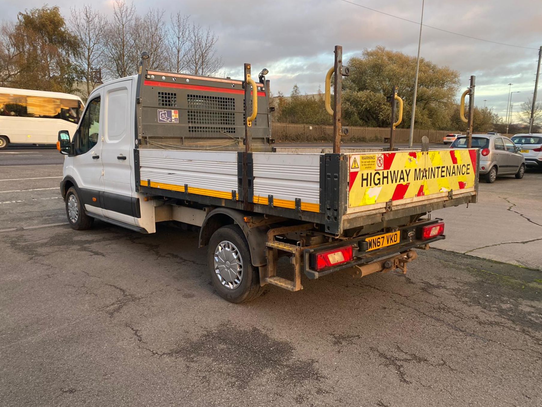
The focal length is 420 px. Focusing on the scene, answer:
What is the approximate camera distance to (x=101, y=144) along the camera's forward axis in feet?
20.7

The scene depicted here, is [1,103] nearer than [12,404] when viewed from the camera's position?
No

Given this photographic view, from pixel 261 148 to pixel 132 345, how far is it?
13.0ft

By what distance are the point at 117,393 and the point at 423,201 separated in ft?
10.1

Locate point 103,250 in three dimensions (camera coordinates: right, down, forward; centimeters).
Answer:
(-257, 72, 641)

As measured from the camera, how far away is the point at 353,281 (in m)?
5.13

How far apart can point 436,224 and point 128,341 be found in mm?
3405

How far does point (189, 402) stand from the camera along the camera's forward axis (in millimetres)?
2775

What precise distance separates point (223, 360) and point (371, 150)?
3387mm

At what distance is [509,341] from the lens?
3.65 meters

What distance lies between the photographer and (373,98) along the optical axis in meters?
45.0

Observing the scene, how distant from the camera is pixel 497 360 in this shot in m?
3.34

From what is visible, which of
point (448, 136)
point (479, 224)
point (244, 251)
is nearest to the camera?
point (244, 251)

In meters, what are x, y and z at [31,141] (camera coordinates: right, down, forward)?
(-14.62, -3.76, 25.46)

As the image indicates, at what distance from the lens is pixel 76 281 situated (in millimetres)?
5024

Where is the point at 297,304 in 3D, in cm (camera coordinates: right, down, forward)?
(28, 106, 443)

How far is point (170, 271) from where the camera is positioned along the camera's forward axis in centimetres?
547

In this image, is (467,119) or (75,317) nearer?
(75,317)

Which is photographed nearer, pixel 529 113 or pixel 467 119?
pixel 467 119

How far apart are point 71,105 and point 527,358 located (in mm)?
28821

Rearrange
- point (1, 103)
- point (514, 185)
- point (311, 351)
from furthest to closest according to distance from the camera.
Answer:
point (1, 103), point (514, 185), point (311, 351)

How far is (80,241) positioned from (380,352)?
5.37 m

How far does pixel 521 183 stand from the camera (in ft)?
48.5
